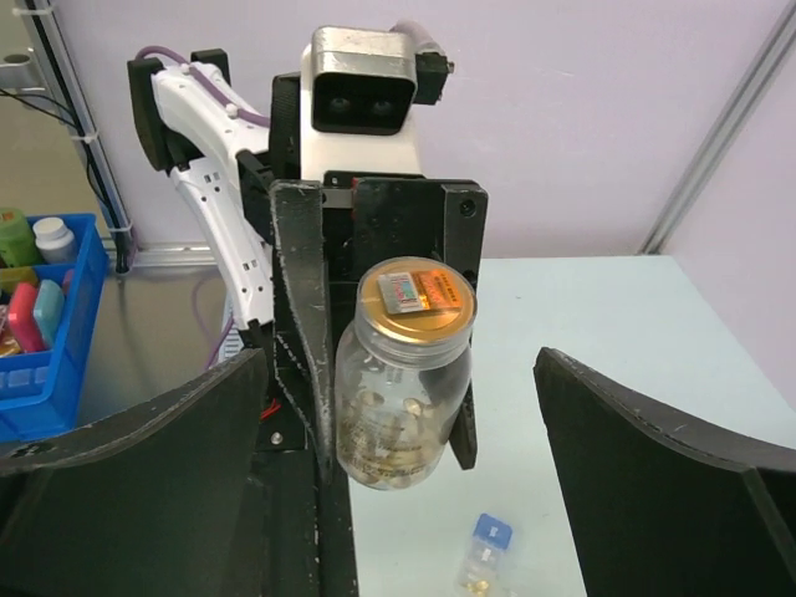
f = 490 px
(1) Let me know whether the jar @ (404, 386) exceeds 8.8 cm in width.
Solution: no
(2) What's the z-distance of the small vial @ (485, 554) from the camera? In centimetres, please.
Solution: The depth is 54.1 cm.
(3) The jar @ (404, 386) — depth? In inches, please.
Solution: Its depth is about 6.5 in.
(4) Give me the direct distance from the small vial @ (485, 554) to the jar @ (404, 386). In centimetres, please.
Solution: roughly 46.2 cm
